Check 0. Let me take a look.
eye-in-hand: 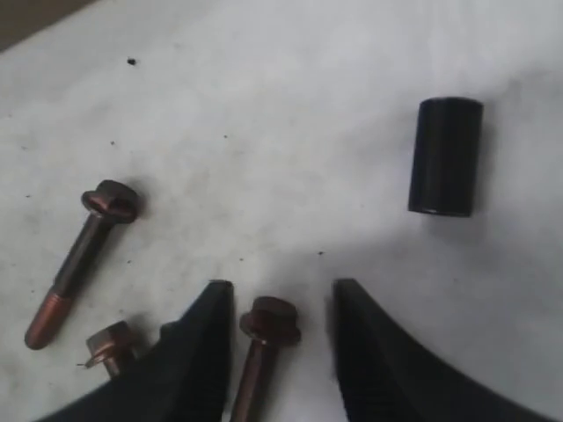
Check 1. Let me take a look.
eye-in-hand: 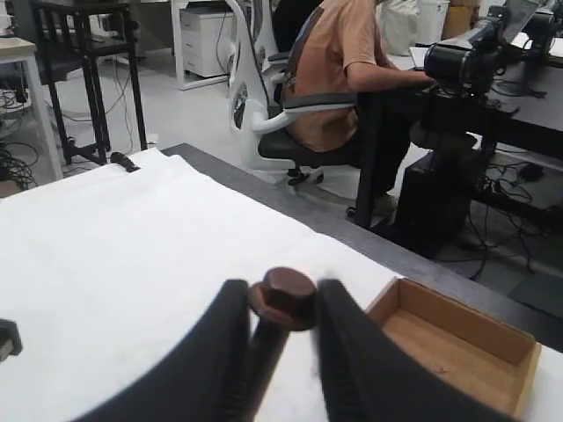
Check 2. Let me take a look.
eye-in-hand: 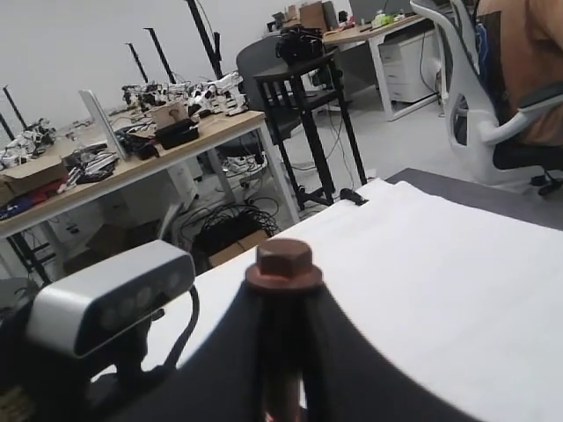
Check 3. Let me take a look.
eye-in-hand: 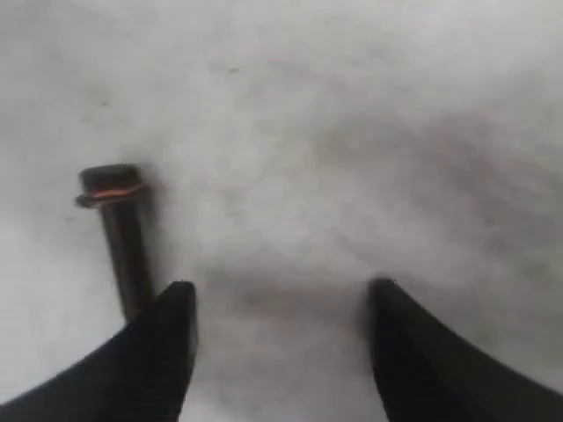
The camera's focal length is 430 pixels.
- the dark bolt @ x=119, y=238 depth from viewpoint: 11.8 centimeters
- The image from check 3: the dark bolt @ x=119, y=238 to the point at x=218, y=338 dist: 4.3 centimeters
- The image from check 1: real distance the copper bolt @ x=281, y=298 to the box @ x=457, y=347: 42.5 centimeters
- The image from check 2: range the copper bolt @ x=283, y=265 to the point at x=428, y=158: 264.3 centimeters
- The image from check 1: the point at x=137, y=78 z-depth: 218.8 centimeters
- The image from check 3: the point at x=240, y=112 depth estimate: 12.0 centimeters
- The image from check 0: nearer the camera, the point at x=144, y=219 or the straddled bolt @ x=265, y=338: the straddled bolt @ x=265, y=338
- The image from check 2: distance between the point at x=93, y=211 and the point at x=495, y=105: 230.0 centimeters
